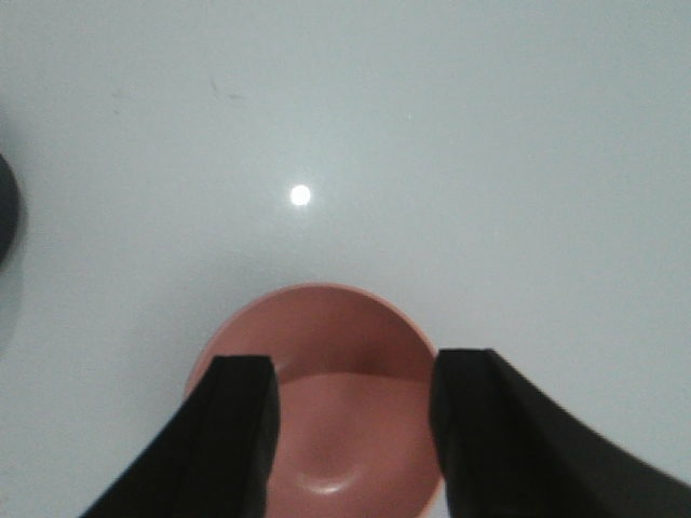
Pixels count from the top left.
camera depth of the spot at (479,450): 80 millimetres
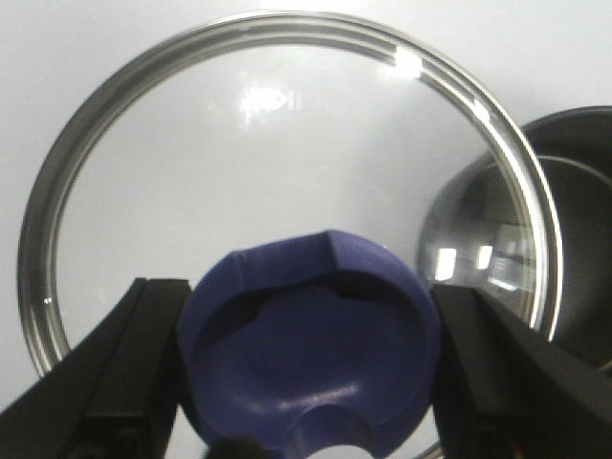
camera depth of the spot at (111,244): 330 millimetres
